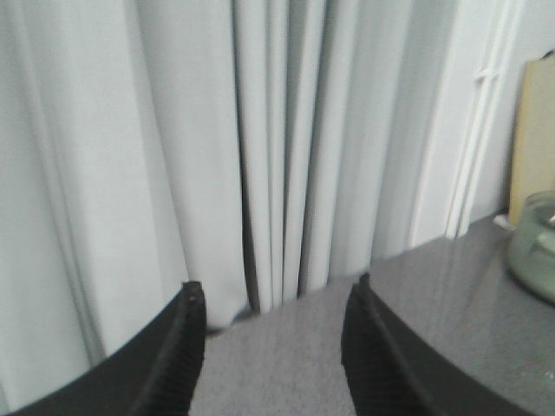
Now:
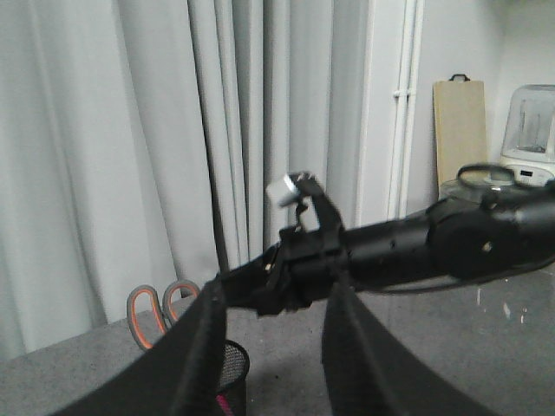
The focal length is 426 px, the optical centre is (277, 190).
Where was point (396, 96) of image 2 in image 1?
[479, 80]
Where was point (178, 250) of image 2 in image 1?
[198, 271]
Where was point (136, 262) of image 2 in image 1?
[144, 296]
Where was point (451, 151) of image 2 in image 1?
[532, 147]
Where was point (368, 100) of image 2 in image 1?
[444, 84]
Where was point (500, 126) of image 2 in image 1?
out of view
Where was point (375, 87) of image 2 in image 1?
[454, 69]
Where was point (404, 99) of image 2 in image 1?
[489, 82]
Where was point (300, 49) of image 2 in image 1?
[369, 19]
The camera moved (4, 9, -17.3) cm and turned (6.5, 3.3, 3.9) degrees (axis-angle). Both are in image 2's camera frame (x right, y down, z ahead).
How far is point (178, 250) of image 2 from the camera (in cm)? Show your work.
In image 1: (198, 271)
Lens distortion: small
Without the rotation = (198, 271) rotated by (-6.5, -3.3, -3.9) degrees = (177, 330)
Disparity in y = 330 - 250 = 80 px
Pixels from centre = 330 - 190 = 140 px
Depth = (focal length * move down - pixels from centre * move ahead) / disparity = (426 * 9 - 140 * (-17.3)) / 80 = (3834 - (-2422)) / 80 = 6256 / 80 = 78.2 cm
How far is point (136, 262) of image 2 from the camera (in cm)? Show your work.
In image 1: (144, 296)
Lens distortion: small
Without the rotation = (144, 296) rotated by (-6.5, -3.3, -3.9) degrees = (121, 362)
Disparity in y = 362 - 262 = 100 px
Pixels from centre = 362 - 190 = 172 px
Depth = (focal length * move down - pixels from centre * move ahead) / disparity = (426 * 9 - 172 * (-17.3)) / 100 = (3834 - (-2975.6)) / 100 = 6809.6 / 100 = 68.1 cm
